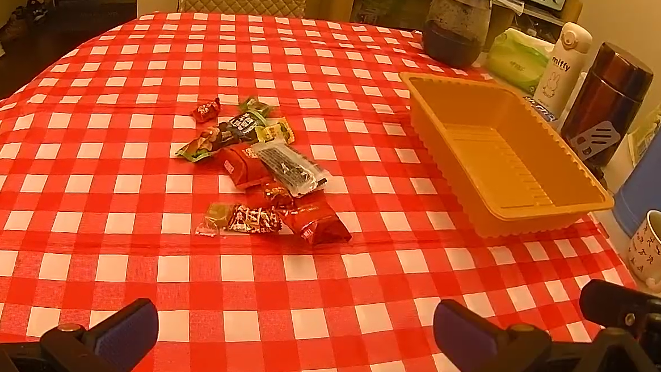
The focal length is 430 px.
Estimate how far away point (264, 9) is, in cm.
130.9
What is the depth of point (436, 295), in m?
0.36
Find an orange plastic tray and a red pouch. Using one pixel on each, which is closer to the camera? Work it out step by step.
Orange plastic tray: at (513, 175), depth ≈ 52.3 cm
Red pouch: at (243, 164), depth ≈ 42.6 cm
Comparison: 42.6 < 52.3
Answer: red pouch
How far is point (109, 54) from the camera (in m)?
0.61
